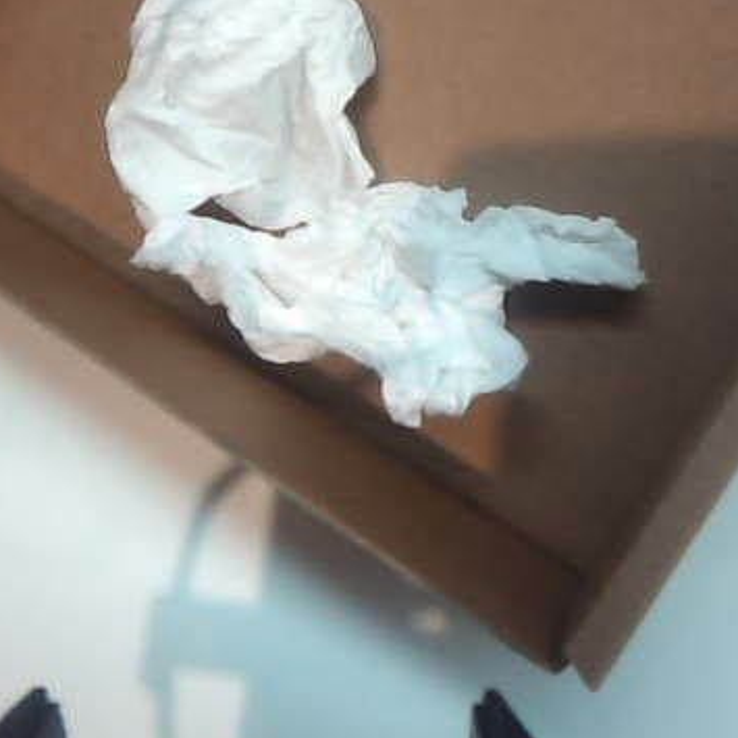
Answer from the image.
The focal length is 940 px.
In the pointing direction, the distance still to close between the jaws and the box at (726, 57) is 0.116 m.
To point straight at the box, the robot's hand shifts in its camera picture up.
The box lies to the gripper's right.
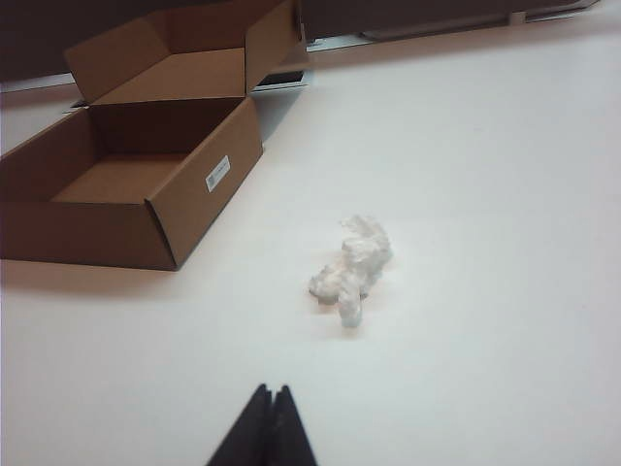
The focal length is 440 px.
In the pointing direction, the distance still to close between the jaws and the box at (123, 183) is 0.343 m.
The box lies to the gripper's left.
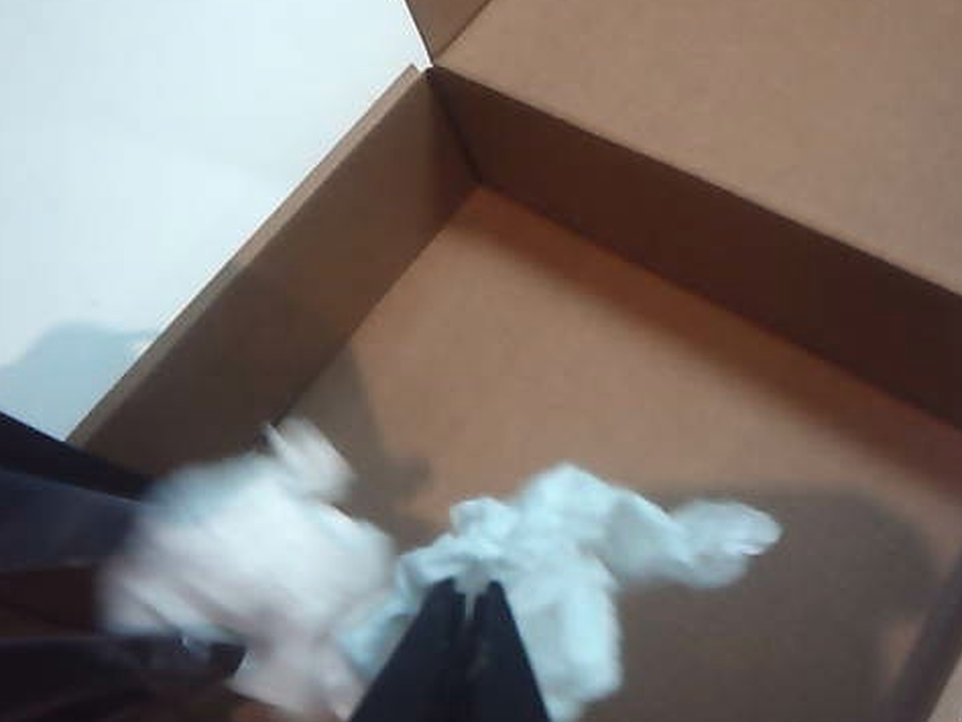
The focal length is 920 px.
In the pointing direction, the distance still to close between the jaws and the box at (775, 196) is 0.142 m.
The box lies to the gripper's right.
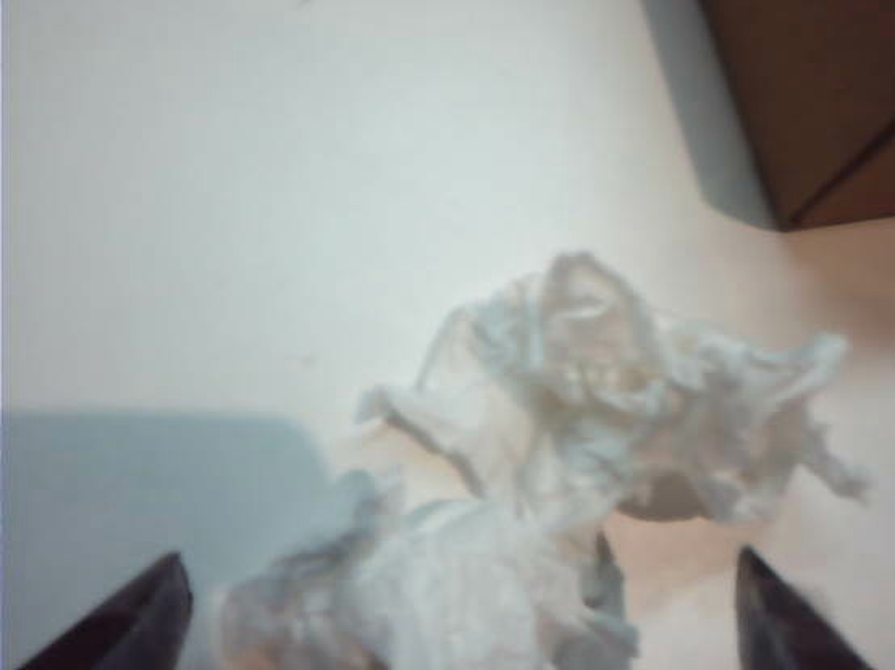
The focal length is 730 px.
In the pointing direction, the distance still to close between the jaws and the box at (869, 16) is 0.071 m.
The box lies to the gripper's right.
